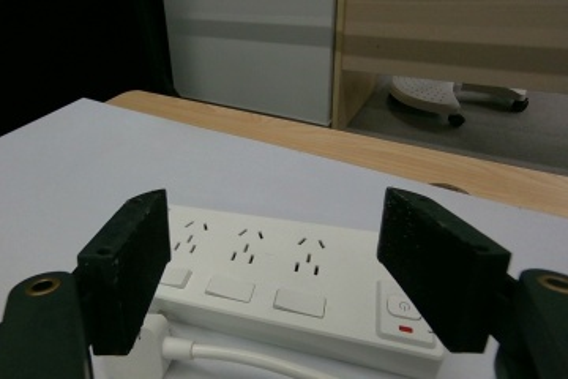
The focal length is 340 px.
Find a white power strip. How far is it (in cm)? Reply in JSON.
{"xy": [280, 281], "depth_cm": 21.6}
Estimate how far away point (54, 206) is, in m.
0.345
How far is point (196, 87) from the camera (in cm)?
172.9
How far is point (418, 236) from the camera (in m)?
0.089
